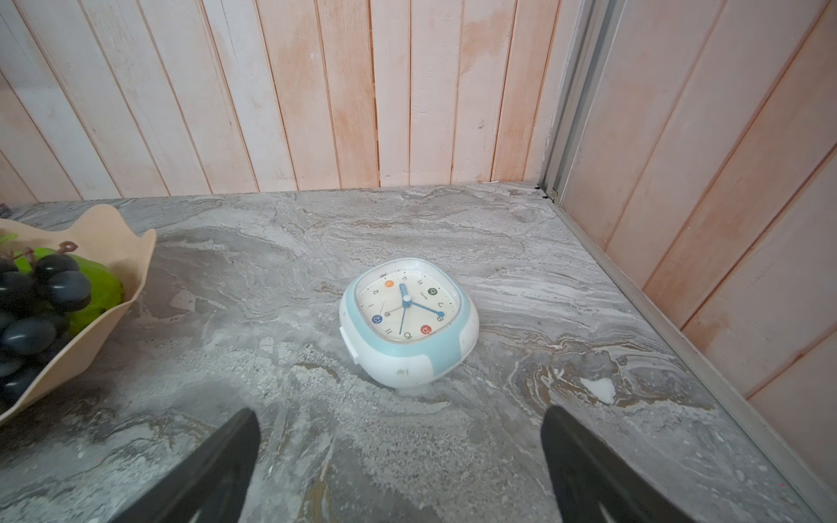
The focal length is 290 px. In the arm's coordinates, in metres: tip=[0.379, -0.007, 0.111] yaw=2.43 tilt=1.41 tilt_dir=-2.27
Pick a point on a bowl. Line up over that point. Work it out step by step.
Bowl: pixel (113, 236)
Where the gripper would land: below the picture
Gap right in the picture ≈ -0.265 m
Gap up in the picture ≈ 0.188 m
Picture right, in the arm's axes = (cos(yaw), sin(yaw)) = (cos(2.43), sin(2.43)) = (-0.757, 0.653)
Picture up, in the arm's axes = (-sin(yaw), cos(yaw)) = (-0.653, -0.757)
Move = gap right × picture right + gap up × picture up = -0.265 × (-0.757, 0.653) + 0.188 × (-0.653, -0.757) = (0.078, -0.315) m
Goal = tip + move = (0.379, -0.007) + (0.078, -0.315) = (0.457, -0.322) m
Distance to move = √(0.078² + (-0.315)²) = 0.325 m
Lined up already (within 0.02 m)? 0.325 ≥ 0.02, so no
